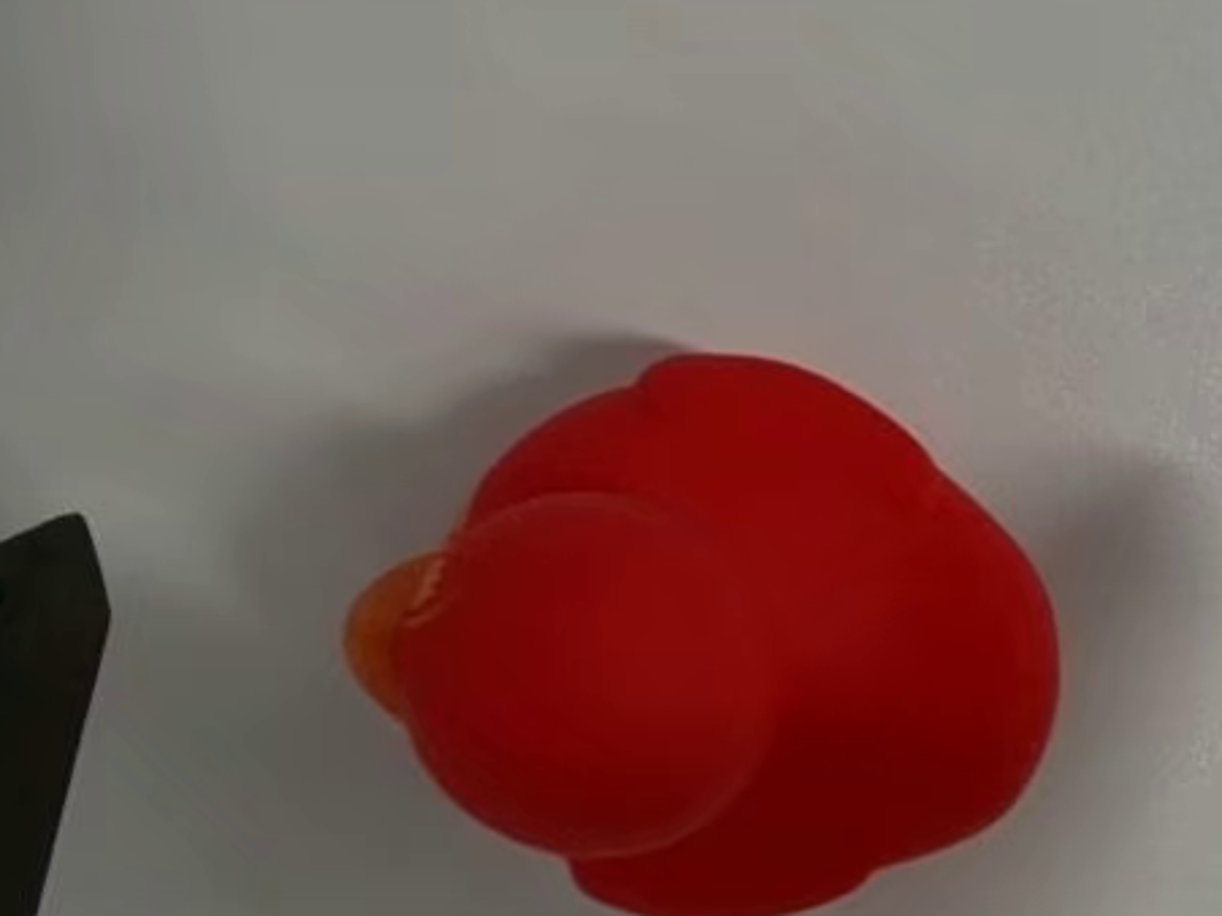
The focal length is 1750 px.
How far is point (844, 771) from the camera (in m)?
0.14
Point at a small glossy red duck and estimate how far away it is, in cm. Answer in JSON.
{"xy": [732, 646], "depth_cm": 12.3}
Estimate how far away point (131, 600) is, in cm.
16.5
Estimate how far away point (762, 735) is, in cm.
12.7
